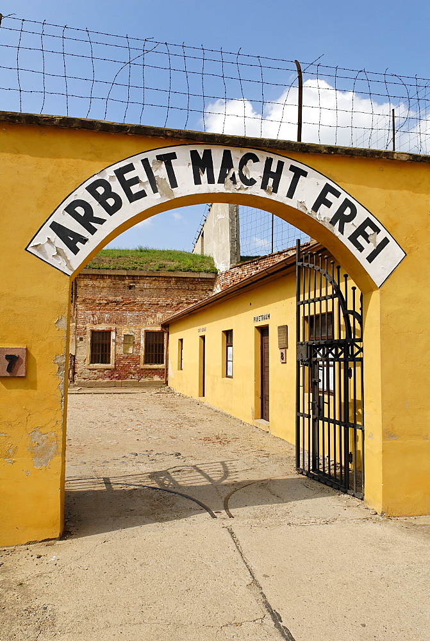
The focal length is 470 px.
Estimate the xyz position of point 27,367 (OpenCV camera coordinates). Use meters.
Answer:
(-1.65, 0.42, 4.17)

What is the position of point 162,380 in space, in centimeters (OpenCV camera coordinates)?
(-250, 286, 2256)

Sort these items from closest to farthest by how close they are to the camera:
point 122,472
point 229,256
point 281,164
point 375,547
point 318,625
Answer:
1. point 318,625
2. point 375,547
3. point 281,164
4. point 122,472
5. point 229,256

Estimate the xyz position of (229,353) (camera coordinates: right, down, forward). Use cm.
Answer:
(42, 93, 1337)

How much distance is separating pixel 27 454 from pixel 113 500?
5.16 feet

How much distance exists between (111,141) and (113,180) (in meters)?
0.38

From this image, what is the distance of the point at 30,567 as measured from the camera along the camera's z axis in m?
3.62

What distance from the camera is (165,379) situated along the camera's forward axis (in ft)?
74.2

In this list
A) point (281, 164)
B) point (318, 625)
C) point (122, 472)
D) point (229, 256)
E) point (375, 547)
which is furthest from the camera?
point (229, 256)

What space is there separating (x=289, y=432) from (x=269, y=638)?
6.03 metres

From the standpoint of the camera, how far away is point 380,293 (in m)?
4.97

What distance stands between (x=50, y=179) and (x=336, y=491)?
15.2 ft

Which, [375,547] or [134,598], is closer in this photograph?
[134,598]

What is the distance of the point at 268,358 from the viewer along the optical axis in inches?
395

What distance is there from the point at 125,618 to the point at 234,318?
32.1 ft

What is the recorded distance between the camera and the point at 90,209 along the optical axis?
14.3 feet

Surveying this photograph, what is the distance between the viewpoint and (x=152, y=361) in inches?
894

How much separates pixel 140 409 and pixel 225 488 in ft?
28.7

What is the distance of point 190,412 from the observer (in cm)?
1374

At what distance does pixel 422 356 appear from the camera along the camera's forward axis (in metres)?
5.07

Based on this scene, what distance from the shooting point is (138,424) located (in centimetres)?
1139

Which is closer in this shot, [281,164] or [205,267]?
[281,164]

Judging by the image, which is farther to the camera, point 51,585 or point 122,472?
point 122,472
